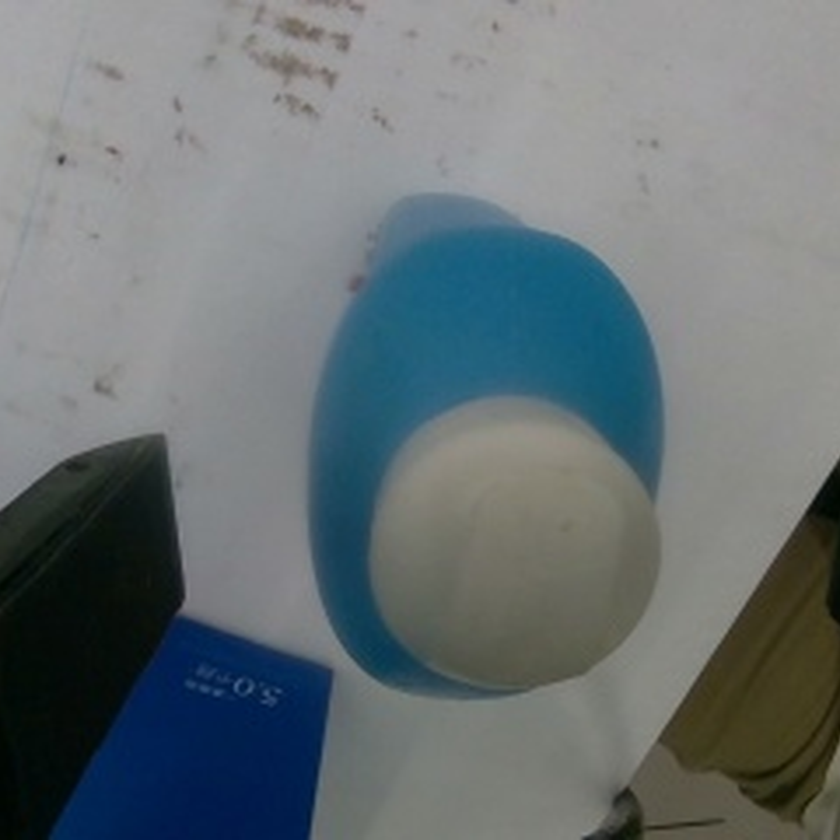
I need the width of the white cap at (516, 540). I need it in m. A rough figure will do. Leave out the unit.
0.03
